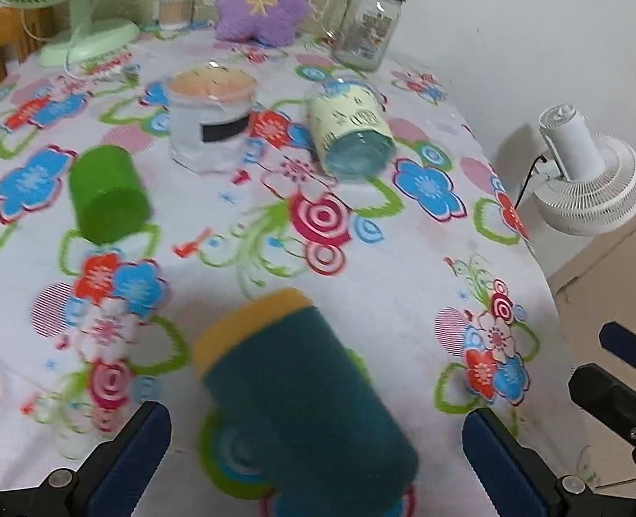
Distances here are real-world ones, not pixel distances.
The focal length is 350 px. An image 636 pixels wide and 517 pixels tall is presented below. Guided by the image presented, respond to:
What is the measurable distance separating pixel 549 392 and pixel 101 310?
33.7 centimetres

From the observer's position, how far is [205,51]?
41.7 centimetres

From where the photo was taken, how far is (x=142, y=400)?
0.526 ft

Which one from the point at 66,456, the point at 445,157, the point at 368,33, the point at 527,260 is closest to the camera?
the point at 66,456

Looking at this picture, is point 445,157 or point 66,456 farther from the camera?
point 445,157

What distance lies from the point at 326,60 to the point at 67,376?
1.676ft

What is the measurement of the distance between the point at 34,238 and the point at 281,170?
208 millimetres

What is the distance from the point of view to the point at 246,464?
15.5 cm

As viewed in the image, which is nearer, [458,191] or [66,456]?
[66,456]

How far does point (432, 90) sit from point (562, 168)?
345mm

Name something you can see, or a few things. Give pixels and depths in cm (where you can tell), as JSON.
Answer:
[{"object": "white flowered cloth", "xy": [369, 278], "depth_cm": 24.5}, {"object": "clear lidded glass jar", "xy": [369, 30]}, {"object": "black label", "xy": [210, 127], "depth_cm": 23.0}, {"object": "pale yellow printed glass", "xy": [352, 133]}, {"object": "small green cup", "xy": [107, 195], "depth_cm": 18.2}]

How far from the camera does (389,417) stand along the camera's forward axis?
143mm

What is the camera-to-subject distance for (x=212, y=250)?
0.745 ft

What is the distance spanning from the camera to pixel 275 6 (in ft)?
1.35

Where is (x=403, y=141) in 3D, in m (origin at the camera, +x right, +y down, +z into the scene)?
(0.096, -0.134, 0.372)

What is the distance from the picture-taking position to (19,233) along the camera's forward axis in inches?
7.71

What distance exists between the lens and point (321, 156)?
274 millimetres

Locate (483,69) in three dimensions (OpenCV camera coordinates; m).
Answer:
(0.342, -0.407, 0.597)
